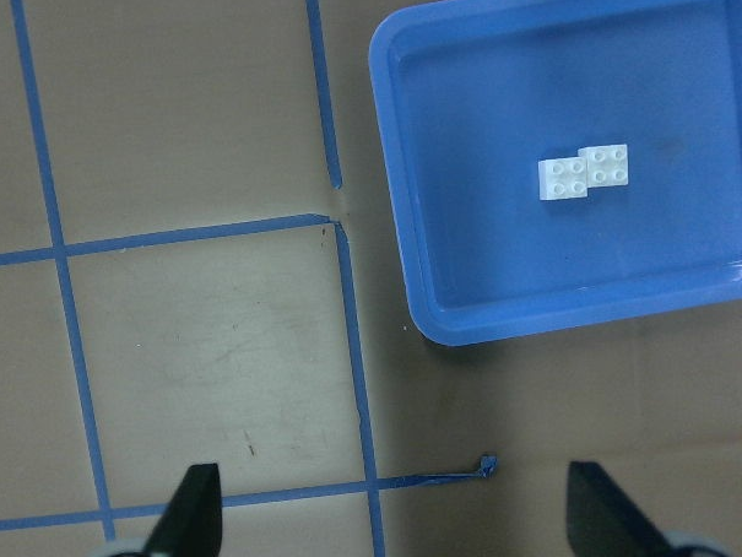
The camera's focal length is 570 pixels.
Q1. Tell me the up/down offset of the white block near (563, 176) relative to the end effector's line of sight in the wrist image.
(A) 97mm up (B) 97mm down
A1. A

Q2. Lateral offset, tool tip to the white block near (563, 176)?
(A) 155mm left (B) 155mm right
A2. B

Q3. Would the hand remain short of the white block near (563, 176) following a 440mm forward move along its axis?
(A) Yes (B) No
A3. B

